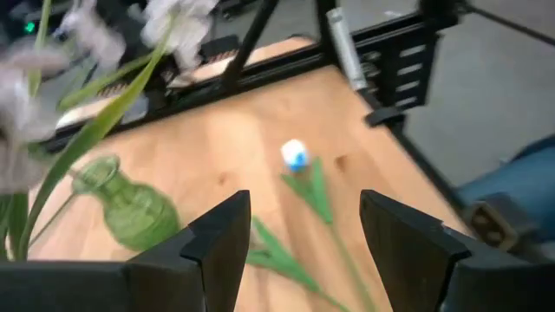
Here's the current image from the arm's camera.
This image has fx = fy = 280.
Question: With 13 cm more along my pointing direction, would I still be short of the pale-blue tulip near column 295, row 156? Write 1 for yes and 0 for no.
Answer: 1

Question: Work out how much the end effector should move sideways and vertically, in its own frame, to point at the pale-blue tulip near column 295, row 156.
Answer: Right by 1.0 cm; down by 7.3 cm

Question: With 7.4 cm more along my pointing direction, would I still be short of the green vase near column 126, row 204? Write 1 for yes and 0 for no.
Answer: 1

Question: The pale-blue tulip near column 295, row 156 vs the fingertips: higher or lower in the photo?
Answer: Higher

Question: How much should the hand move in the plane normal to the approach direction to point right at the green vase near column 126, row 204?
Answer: Left by 18.2 cm; down by 9.8 cm

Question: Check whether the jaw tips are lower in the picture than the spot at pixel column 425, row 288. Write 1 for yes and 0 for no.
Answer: 0

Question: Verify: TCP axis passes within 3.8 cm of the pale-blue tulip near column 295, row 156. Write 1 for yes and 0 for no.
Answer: 0

